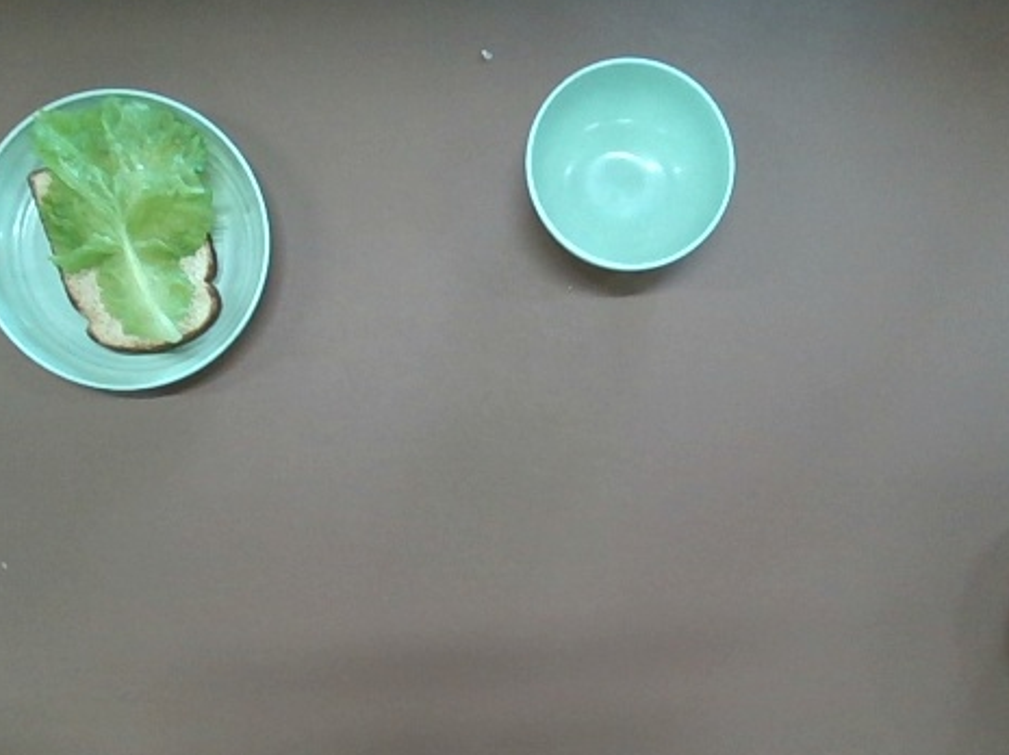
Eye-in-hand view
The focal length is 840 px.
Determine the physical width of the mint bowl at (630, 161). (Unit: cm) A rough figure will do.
13 centimetres.

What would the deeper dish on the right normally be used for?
Holding soup, cereal or other food

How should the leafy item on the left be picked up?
Gently, so it doesn't tear

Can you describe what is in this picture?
A plate holding a slice of bread topped with a green leaf sits near an empty mint green bowl on a plain brownish-grey surface.

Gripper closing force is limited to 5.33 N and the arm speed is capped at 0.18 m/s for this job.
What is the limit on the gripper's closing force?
The gripper's closing force is limited to 5.33 N.

